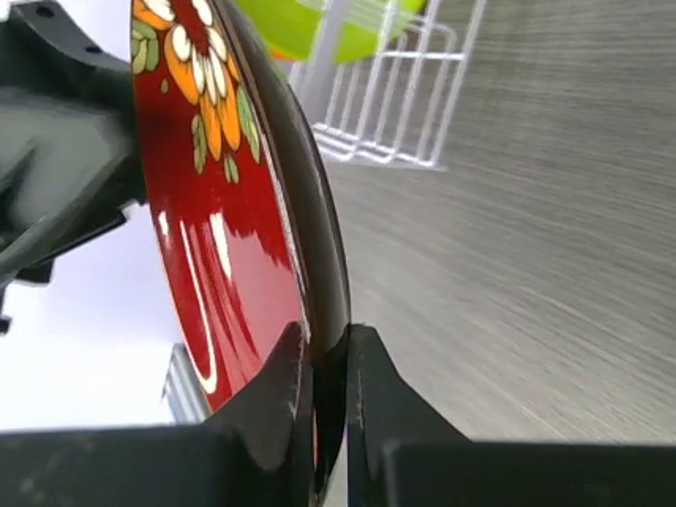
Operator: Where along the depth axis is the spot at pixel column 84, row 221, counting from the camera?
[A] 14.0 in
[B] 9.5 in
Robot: B
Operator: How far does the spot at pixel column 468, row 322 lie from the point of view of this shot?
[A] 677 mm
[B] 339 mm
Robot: B
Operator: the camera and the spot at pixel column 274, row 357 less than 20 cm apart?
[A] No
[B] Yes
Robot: B
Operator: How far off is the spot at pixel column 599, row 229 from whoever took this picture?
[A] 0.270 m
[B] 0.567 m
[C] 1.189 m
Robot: A
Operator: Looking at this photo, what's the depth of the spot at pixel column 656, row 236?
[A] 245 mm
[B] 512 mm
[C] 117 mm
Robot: A
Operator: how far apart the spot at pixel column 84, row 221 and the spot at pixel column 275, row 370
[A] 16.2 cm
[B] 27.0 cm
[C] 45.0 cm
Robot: A
